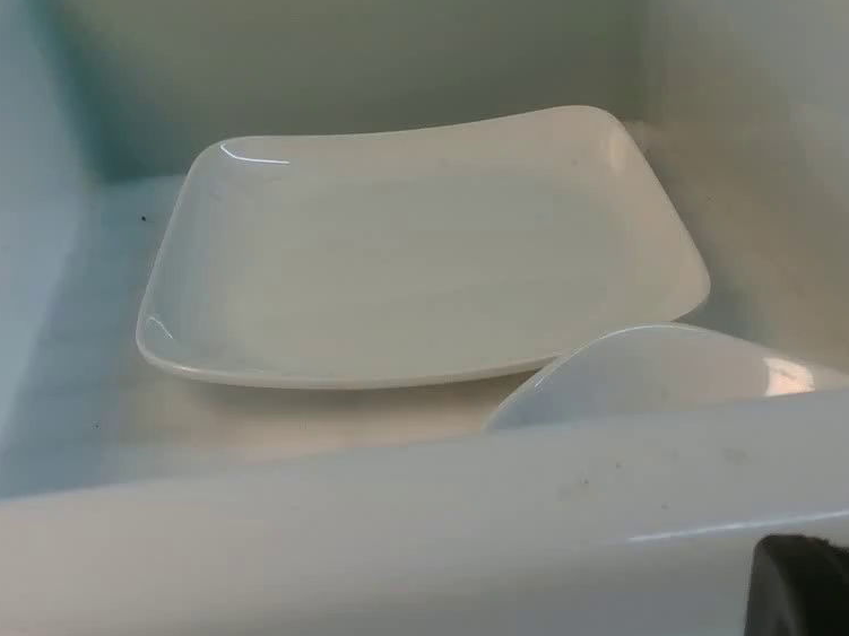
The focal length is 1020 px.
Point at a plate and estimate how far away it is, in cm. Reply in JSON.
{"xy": [412, 258], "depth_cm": 46.5}
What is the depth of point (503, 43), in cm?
58.8
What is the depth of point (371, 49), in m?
0.581
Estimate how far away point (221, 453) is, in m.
0.366
